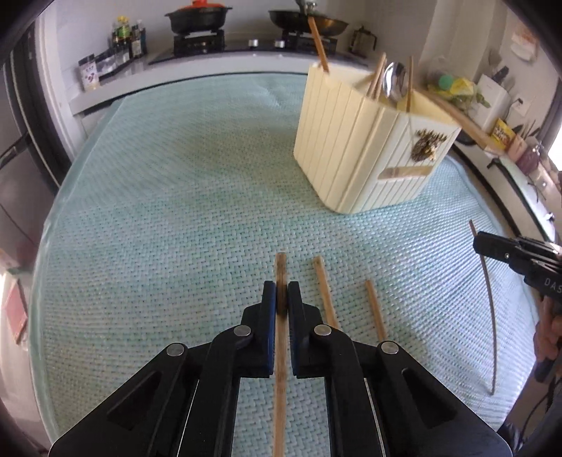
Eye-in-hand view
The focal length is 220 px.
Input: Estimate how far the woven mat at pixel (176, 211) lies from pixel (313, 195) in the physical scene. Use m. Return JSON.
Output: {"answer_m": 0.147}
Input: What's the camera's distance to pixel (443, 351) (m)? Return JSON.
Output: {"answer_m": 0.144}
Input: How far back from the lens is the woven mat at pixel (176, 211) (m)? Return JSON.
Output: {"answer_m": 0.203}
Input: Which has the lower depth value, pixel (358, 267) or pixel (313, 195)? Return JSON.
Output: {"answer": "pixel (358, 267)"}
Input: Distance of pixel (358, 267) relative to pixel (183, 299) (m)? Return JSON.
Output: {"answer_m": 0.154}
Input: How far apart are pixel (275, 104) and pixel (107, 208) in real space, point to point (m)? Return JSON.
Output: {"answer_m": 0.336}
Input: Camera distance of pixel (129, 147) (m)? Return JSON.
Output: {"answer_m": 0.258}
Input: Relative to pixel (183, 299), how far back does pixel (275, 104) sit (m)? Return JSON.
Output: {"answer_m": 0.206}
